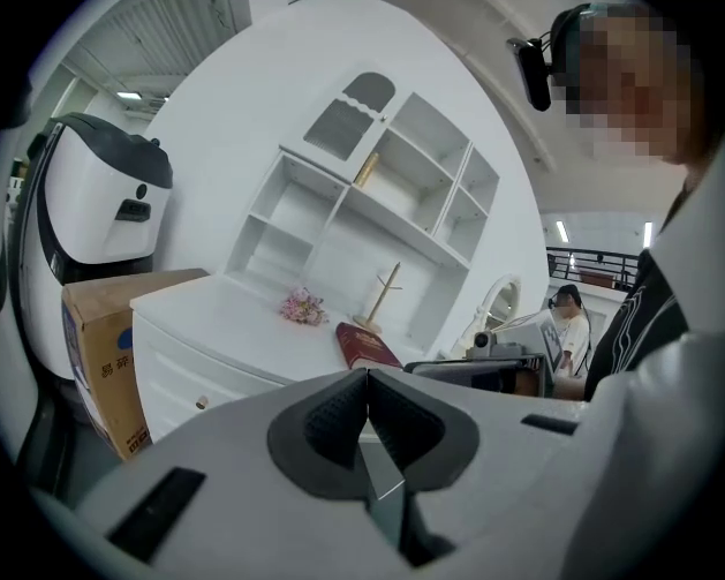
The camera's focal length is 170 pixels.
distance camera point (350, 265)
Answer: About 898 millimeters.
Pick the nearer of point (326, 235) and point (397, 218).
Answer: Point (397, 218) is in front.
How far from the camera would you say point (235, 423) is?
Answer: Estimated at 42 millimeters.
